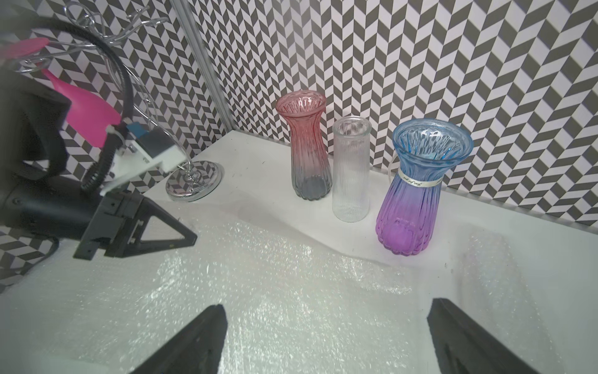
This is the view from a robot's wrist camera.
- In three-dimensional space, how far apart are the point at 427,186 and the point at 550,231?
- The actual distance between the point at 427,186 and the point at 550,231 is close to 0.351 m.
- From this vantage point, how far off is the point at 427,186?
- In camera coordinates, the point at 427,186 has a depth of 0.294 m.
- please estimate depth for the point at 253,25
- From where the picture was taken, the point at 253,25 is about 0.534 m away.
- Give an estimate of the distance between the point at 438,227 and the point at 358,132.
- The distance of the point at 438,227 from the point at 358,132 is about 0.261 m.
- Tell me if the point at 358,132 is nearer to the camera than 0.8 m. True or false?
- true
